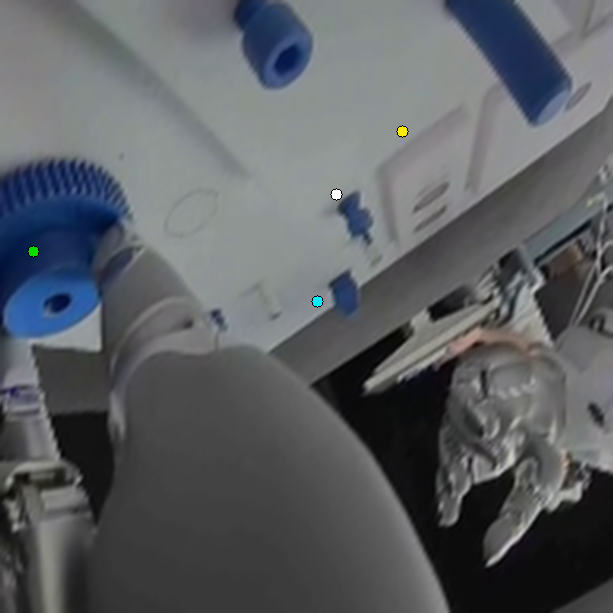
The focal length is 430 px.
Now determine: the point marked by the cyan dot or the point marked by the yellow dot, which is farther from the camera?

point marked by the cyan dot

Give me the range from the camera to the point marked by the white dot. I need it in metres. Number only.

0.219

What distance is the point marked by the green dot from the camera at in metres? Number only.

0.097

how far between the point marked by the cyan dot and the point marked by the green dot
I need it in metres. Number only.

0.279

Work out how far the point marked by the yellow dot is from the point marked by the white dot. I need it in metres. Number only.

0.042

